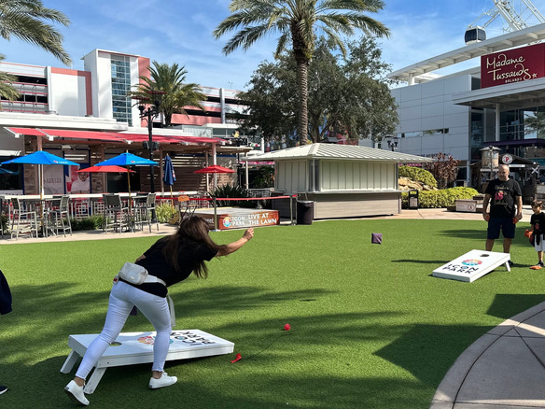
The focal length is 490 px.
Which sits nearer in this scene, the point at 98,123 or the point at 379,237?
the point at 379,237

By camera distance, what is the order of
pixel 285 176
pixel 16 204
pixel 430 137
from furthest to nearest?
pixel 430 137 → pixel 285 176 → pixel 16 204

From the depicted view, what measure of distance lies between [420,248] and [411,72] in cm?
4578

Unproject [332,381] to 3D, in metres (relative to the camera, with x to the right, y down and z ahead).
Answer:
(0.49, 1.45, 4.03)

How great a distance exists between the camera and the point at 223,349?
15.0 feet

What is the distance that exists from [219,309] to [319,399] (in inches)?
114

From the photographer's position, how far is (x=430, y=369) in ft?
13.9

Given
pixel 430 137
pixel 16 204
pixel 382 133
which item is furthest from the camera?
pixel 430 137

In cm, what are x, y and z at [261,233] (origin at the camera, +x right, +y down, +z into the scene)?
(-32, 89, 1510)

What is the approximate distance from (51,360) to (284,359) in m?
2.16

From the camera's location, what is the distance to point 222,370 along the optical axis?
14.2 ft

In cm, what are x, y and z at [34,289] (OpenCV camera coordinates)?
(-364, 131, 778)

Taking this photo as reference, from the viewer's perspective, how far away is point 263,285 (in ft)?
25.4

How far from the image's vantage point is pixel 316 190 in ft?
64.5

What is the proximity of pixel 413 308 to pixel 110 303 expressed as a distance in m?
3.86

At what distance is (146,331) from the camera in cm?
559

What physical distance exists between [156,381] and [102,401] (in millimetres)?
405

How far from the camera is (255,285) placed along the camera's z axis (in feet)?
25.5

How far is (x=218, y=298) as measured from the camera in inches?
276

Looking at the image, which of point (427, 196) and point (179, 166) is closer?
point (427, 196)

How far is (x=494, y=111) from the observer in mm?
44764

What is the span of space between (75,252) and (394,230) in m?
9.30

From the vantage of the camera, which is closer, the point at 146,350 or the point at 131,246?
the point at 146,350
